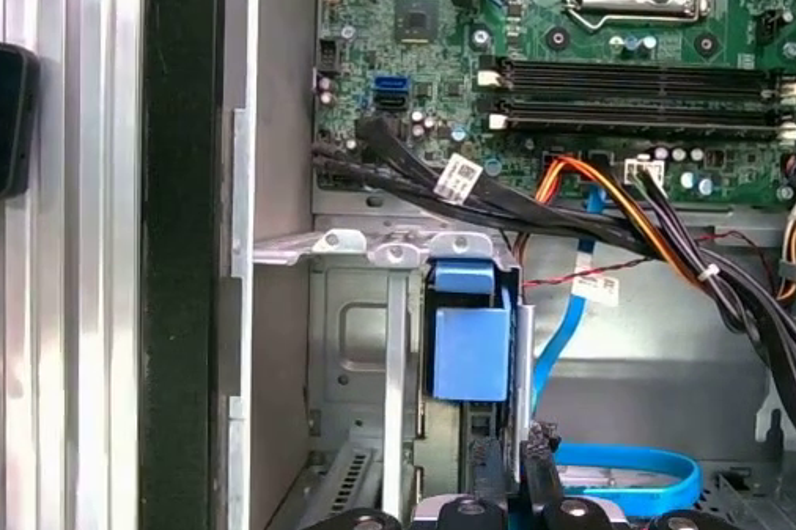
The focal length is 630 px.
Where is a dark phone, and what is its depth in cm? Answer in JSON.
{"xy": [3, 71], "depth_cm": 31.7}
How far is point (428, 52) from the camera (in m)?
0.31
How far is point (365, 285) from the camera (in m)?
0.33
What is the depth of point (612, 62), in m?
0.31
